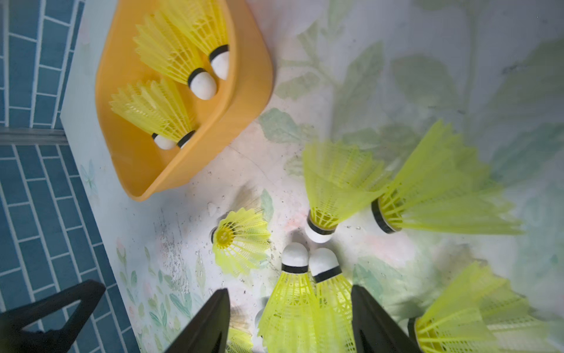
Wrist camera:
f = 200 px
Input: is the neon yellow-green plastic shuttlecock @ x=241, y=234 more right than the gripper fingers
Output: No.
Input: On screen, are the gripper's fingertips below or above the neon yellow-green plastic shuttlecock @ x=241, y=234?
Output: In the frame, the gripper's fingertips are below the neon yellow-green plastic shuttlecock @ x=241, y=234.
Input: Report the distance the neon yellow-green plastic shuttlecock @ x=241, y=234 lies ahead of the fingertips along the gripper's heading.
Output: Moving straight along its axis, the tool tip reaches the level of the neon yellow-green plastic shuttlecock @ x=241, y=234 after 0.112 m.
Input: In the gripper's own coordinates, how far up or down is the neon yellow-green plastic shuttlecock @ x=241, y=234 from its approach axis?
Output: The up/down move of the end effector in its own frame that lines it up with the neon yellow-green plastic shuttlecock @ x=241, y=234 is 0.060 m down.
